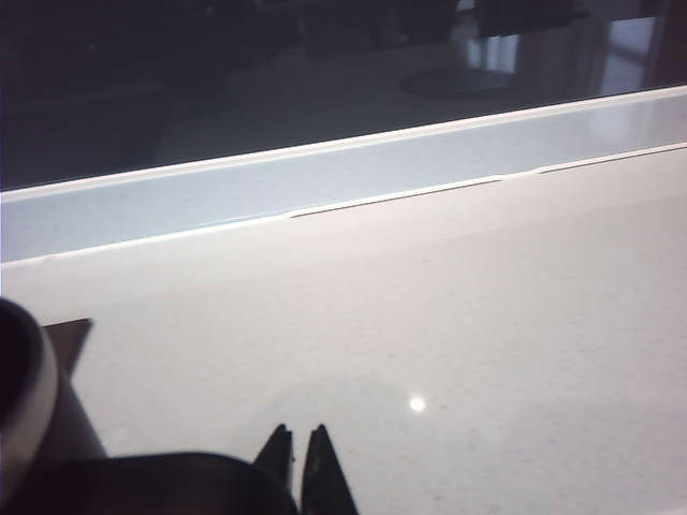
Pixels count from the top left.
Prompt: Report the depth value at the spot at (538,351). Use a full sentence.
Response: The spot at (538,351) lies at roughly 0.259 meters from the camera.

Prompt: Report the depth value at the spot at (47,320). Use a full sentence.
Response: The spot at (47,320) lies at roughly 0.322 meters from the camera.

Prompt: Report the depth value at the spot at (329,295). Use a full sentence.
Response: The spot at (329,295) lies at roughly 0.321 meters from the camera.

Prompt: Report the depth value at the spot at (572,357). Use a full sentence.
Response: The spot at (572,357) lies at roughly 0.253 meters from the camera.

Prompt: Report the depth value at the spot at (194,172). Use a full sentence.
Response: The spot at (194,172) lies at roughly 0.398 meters from the camera.

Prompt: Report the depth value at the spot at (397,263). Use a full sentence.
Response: The spot at (397,263) lies at roughly 0.348 meters from the camera.

